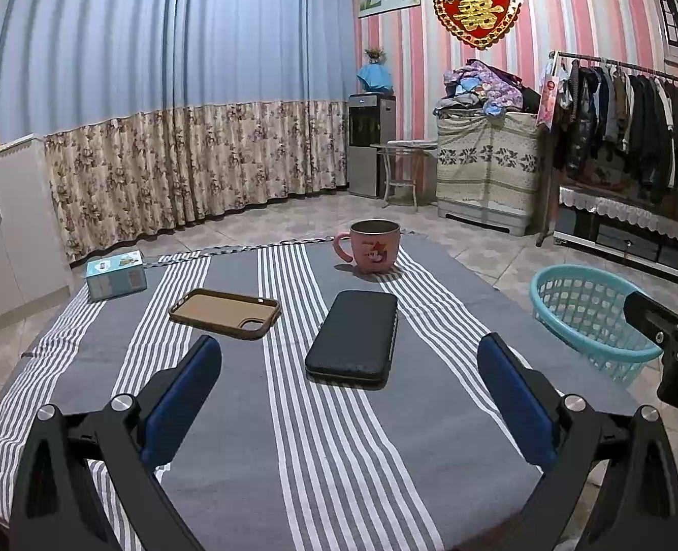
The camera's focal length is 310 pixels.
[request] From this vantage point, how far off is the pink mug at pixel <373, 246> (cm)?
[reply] ~46.6 cm
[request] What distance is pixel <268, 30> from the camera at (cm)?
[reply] ~209.8 cm
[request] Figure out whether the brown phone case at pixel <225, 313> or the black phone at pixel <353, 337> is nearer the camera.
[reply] the black phone
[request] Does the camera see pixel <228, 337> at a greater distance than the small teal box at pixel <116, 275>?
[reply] no
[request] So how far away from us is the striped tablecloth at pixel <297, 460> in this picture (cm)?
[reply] ~21.0 cm
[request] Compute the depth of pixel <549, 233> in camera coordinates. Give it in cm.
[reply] ~197.4 cm
